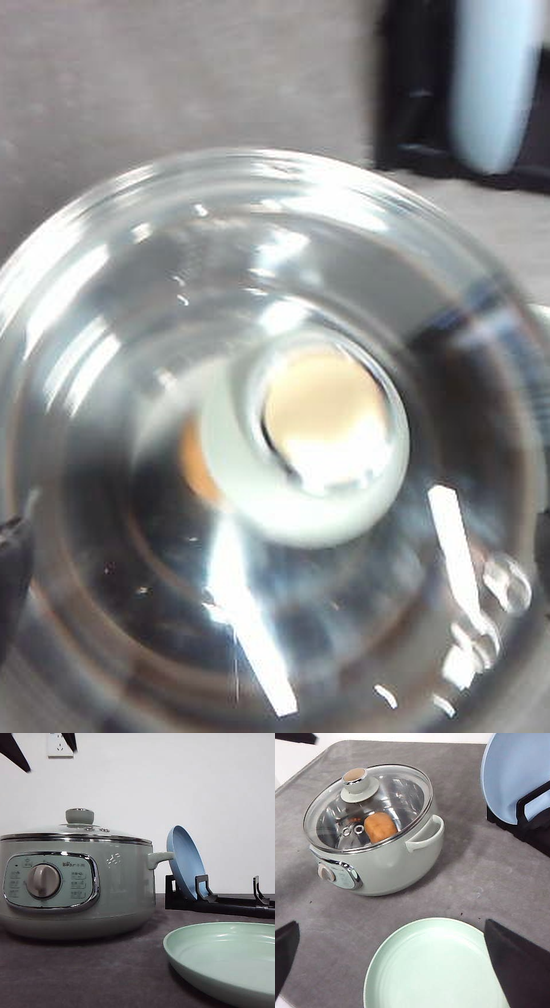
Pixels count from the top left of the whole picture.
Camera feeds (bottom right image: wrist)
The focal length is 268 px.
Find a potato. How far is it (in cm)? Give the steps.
Location: (380, 826)
Edge pixels: (367, 832), (392, 820)
Span in the image = sqrt((392 - 367)**2 + (832 - 820)**2) = 28 px
Real span ~ 5.2 cm
Distance = focal length * real span / span in the image = 268 * 5.2 / 28 = 49.8 cm
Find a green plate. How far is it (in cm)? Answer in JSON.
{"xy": [434, 973], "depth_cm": 38.6}
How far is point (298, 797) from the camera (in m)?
0.86
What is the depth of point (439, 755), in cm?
79.7
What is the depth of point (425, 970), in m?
0.39
